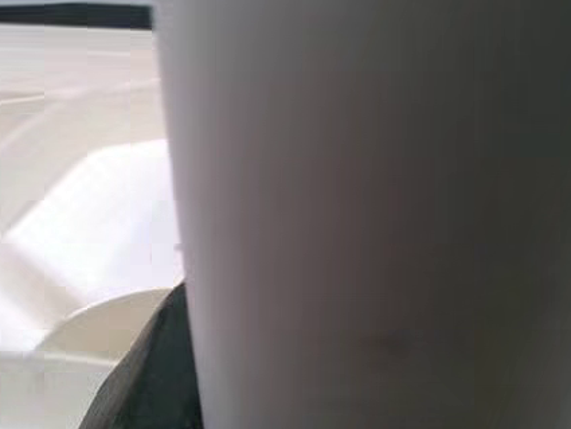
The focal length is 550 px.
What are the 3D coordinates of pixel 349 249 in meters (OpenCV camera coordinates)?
(0.006, 0.003, 0.052)

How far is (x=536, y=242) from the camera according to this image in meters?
0.05

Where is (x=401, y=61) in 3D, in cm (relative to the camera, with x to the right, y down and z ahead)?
(1.0, -1.3, 4.4)

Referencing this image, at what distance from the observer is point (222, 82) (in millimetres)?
52

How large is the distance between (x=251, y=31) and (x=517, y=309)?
0.04 m

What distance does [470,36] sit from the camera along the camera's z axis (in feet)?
0.14

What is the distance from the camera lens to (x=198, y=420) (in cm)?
6.0

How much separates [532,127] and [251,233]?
2.8 cm

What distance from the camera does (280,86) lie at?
0.05 metres

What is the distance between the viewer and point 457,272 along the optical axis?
0.05m

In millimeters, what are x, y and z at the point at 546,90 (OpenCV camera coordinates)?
(22, -10, 44)

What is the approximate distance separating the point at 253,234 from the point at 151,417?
0.02m

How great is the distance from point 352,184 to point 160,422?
33mm

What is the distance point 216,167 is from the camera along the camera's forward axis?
0.182 ft

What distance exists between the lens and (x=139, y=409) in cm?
6.0

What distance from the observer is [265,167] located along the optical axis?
5.2 centimetres
